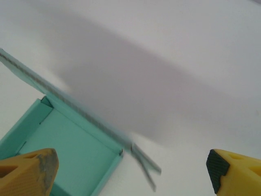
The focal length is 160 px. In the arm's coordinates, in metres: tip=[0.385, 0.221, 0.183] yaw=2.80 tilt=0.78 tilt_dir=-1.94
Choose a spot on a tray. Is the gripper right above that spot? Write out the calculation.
Tray: pixel (69, 155)
Spot straight below the gripper: (130, 153)
Gap right in the image ≈ -0.097 m
Gap up in the image ≈ -0.003 m
Image right, in the arm's axes = (cos(yaw), sin(yaw)) = (cos(2.80), sin(2.80)) = (-0.942, 0.335)
Image up, in the arm's axes = (-sin(yaw), cos(yaw)) = (-0.335, -0.942)
Move = gap right × image right + gap up × image up = -0.097 × (-0.942, 0.335) + (-0.003) × (-0.335, -0.942) = (0.092, -0.030) m
Target = tip + move = (0.385, 0.221) + (0.092, -0.030) = (0.477, 0.191) m
Length of the move = √(0.092² + (-0.030)²) = 0.097 m
Lined up (within 0.02 m)? 0.097 ≥ 0.02, so no
